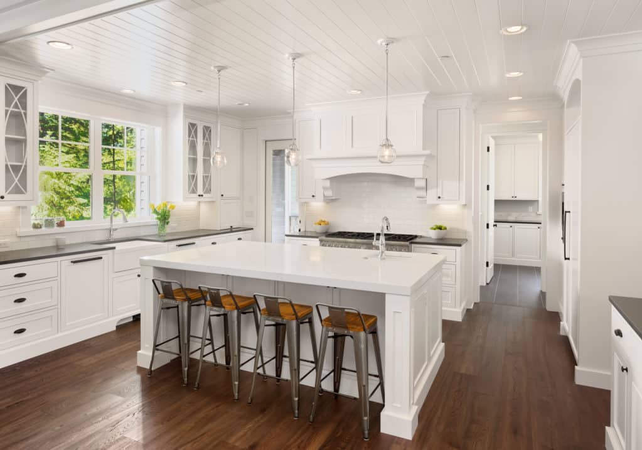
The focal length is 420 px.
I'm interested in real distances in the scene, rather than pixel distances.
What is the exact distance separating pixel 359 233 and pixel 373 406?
130 inches

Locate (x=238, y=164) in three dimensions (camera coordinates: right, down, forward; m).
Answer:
(-1.37, -1.00, 7.06)

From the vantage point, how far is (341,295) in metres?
3.23

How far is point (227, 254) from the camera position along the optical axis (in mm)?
3799

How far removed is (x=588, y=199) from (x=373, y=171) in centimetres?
271

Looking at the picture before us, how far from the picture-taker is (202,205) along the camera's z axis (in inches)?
264

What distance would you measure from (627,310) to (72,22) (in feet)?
12.5

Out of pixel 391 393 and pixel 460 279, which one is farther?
pixel 460 279

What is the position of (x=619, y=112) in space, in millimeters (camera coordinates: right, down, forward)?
(2300, -865, 3262)

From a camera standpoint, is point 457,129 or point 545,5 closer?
point 545,5

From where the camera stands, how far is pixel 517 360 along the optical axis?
3.92 meters

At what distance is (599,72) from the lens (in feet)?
10.9

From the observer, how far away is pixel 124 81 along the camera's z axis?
469 cm

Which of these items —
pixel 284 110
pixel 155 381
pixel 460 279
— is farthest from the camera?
pixel 284 110

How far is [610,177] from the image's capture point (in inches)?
130

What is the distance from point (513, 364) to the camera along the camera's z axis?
383 centimetres

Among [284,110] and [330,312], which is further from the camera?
[284,110]

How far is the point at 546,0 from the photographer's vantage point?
2.71 m

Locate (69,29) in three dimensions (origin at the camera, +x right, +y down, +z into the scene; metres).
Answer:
(-1.90, -1.48, 3.21)

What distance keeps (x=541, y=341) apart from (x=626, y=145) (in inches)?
85.8

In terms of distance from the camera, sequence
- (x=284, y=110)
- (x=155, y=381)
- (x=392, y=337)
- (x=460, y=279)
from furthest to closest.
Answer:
(x=284, y=110) > (x=460, y=279) > (x=155, y=381) > (x=392, y=337)

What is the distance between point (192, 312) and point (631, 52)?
417 cm

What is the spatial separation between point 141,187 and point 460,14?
470cm
